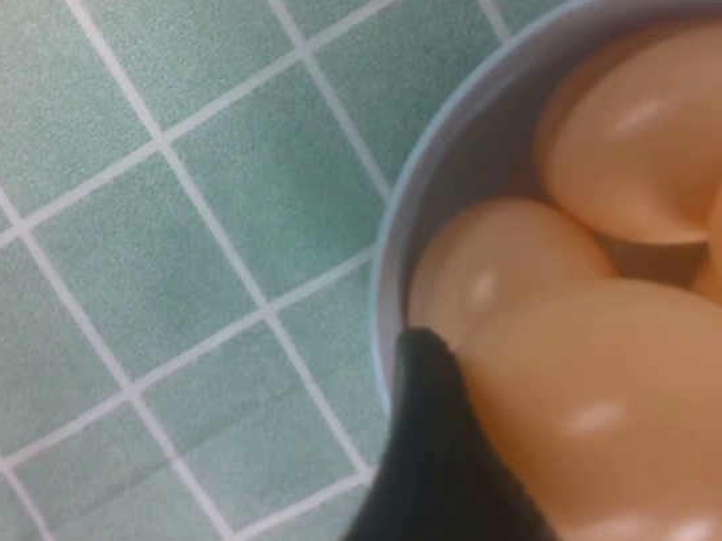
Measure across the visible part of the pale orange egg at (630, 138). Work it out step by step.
Real size ≈ 3.4 cm
Opposite edges: (630, 55), (630, 239)
Size in pixels = 239 − 55 = 184 px
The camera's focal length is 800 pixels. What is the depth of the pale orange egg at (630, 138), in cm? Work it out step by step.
Depth = focal length × real size / size in pixels = 800 × 3.4 / 184 = 14.8 cm
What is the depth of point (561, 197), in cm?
15.9
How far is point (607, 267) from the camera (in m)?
0.157
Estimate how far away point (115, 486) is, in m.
0.206
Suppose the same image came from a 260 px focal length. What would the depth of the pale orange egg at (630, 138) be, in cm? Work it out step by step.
Depth = focal length × real size / size in pixels = 260 × 3.4 / 184 = 4.8 cm
